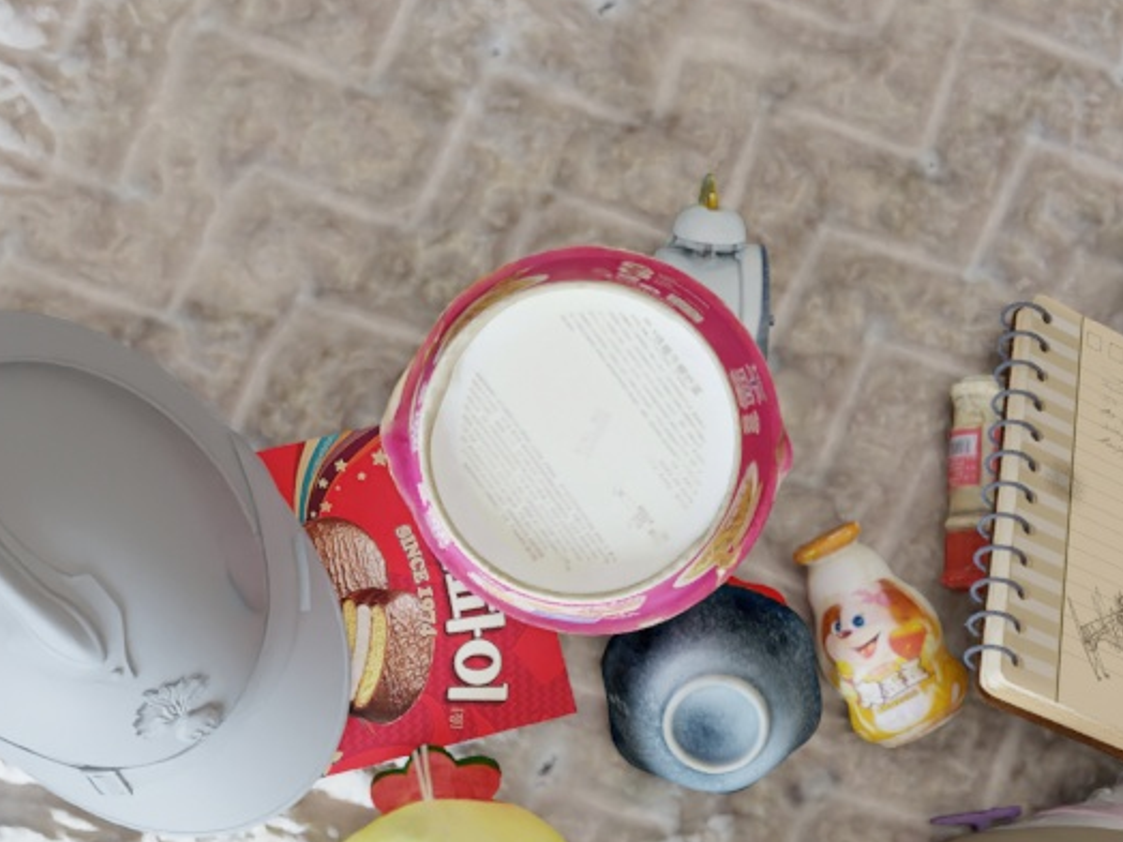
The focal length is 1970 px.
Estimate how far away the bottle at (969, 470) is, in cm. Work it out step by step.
Edges: (973, 376), (960, 591)
Actual size ≈ 10.8 cm
Apparent size = √((973 − 960)² + (591 − 376)²) = 215 px
Depth = focal length × actual size ÷ apparent size = 1970 × 10.8 ÷ 215 = 99.0 cm
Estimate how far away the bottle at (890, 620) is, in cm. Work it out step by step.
Edges: (826, 530), (927, 734)
Actual size ≈ 11.2 cm
Apparent size = √((927 − 826)² + (734 − 530)²) = 228 px
Depth = focal length × actual size ÷ apparent size = 1970 × 11.2 ÷ 228 = 96.8 cm
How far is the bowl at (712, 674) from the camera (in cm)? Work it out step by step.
Edges: (603, 687), (821, 687)
Actual size ≈ 10.3 cm
Apparent size = 821 − 603 = 218 px
Depth = focal length × actual size ÷ apparent size = 1970 × 10.3 ÷ 218 = 93.1 cm
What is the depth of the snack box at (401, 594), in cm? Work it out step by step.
Edges: (370, 428), (441, 748)
Actual size ≈ 15.5 cm
Apparent size = √((441 − 370)² + (748 − 428)²) = 328 px
Depth = focal length × actual size ÷ apparent size = 1970 × 15.5 ÷ 328 = 93.1 cm
